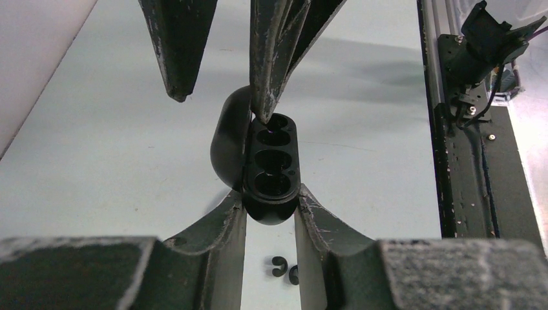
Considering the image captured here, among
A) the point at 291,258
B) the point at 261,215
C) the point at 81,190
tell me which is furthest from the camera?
the point at 81,190

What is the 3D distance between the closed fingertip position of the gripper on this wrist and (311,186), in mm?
292

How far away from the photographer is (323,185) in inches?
17.11

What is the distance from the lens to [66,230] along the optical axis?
40.5cm

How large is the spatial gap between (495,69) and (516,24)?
169 mm

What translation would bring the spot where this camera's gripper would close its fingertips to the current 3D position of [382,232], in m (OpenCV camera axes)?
(0.157, 0.094, 0.255)

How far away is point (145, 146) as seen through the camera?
0.463 meters

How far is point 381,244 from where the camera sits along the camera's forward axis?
1.36 inches

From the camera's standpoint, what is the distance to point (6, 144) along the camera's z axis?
1.524 feet

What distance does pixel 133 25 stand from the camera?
584 millimetres

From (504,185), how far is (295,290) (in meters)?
0.360

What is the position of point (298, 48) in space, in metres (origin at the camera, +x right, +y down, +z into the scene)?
(0.011, -0.052, 0.133)

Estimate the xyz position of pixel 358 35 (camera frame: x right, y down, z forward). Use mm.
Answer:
(170, -248, 571)

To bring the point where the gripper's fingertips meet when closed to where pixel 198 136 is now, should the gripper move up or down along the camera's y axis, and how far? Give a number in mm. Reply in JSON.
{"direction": "up", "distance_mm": 51}

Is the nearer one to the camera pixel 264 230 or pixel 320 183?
pixel 264 230

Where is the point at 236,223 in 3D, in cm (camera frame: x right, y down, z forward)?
(-1.4, 2.3, 9.5)

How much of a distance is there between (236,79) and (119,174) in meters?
0.260

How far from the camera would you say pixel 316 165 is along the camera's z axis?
1.472 ft

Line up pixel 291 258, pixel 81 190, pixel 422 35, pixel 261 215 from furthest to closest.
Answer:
1. pixel 422 35
2. pixel 81 190
3. pixel 291 258
4. pixel 261 215

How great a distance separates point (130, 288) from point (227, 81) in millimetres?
516

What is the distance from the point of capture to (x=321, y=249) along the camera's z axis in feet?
0.211

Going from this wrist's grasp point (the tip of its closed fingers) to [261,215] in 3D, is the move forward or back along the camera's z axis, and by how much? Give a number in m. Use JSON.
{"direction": "back", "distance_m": 0.032}

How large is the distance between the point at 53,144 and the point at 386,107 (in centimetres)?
57.8

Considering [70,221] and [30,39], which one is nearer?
[70,221]

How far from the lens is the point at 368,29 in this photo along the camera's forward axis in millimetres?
578

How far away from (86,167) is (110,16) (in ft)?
1.171
